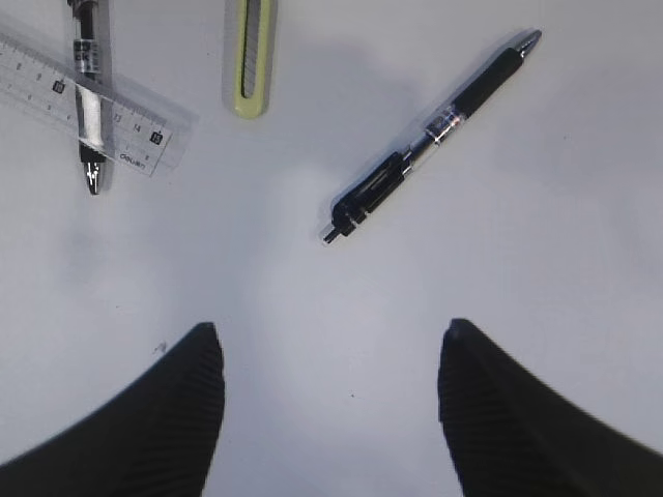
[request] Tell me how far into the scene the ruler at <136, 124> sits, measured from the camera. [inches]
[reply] roughly 9.7 in
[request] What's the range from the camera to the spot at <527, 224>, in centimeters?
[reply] roughly 26.9 cm
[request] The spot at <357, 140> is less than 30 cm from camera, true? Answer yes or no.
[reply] yes
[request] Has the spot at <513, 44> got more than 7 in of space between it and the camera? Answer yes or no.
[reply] yes
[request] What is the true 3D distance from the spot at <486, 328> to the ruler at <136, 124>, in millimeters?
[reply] roughly 208 mm
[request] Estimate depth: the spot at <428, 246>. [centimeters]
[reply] roughly 26.9 cm
